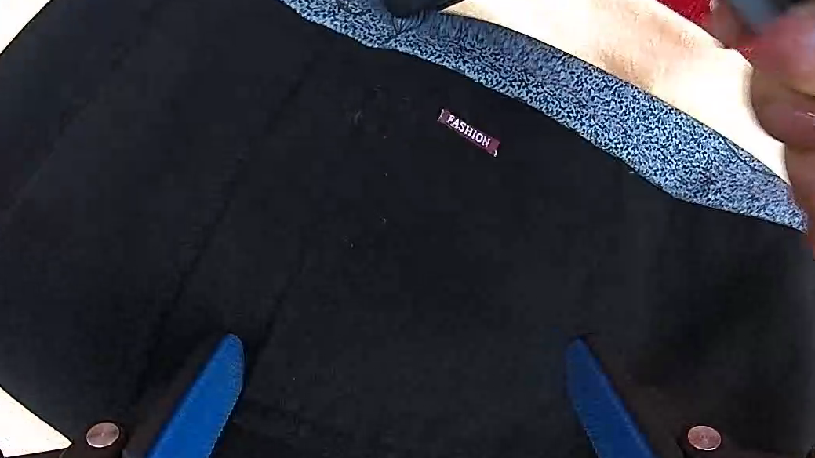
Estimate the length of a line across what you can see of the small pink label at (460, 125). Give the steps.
Actual size ≈ 2.1 cm
Opposite edges: (440, 113), (497, 149)
Size in pixels = √((497 - 440)² + (149 - 113)²) = 67 px
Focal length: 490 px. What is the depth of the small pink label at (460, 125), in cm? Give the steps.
Distance from the camera = focal length · actual size / size in pixels = 490 · 2.1 / 67 = 15.4 cm
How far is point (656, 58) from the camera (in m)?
0.198
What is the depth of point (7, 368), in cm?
9.2
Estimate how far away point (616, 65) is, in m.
0.189
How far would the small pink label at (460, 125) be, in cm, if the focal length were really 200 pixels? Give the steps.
Distance from the camera = focal length · actual size / size in pixels = 200 · 2.1 / 67 = 6.3 cm
